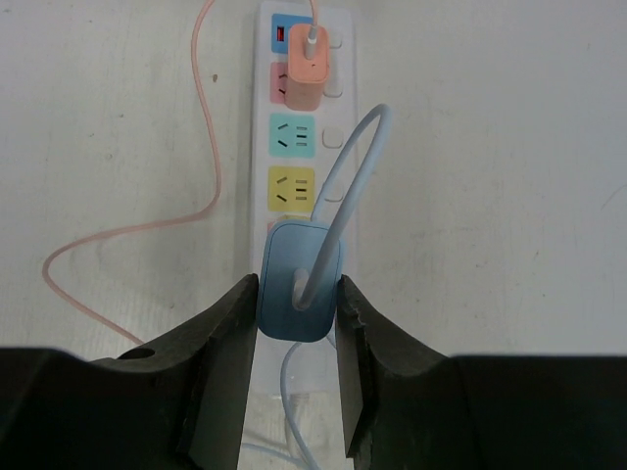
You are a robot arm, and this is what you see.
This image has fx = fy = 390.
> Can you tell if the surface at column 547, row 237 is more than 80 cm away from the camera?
no
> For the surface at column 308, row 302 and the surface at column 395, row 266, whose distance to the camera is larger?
the surface at column 395, row 266
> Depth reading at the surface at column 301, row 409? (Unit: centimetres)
29.0 cm
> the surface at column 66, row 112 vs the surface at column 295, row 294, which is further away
the surface at column 66, row 112
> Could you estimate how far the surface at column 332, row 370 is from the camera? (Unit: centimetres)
26.9 cm
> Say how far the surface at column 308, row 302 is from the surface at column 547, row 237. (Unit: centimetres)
30.0 cm
